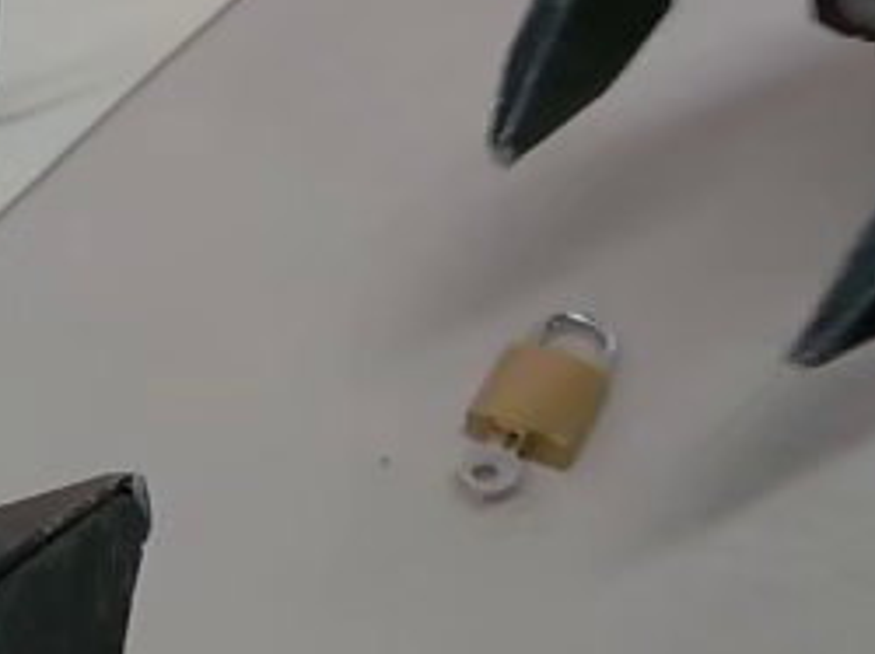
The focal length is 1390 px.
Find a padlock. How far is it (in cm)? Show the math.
Position in the image: (540, 396)
Opposite edges: (497, 362), (599, 406)
Size in the image = √((599 − 497)² + (406 − 362)²) = 111 px
Actual size ≈ 2.4 cm
Distance = focal length × actual size / size in the image = 1390 × 2.4 / 111 = 30.1 cm
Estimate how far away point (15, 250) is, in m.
0.334
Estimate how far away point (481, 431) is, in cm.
28.8
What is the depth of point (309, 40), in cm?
39.7
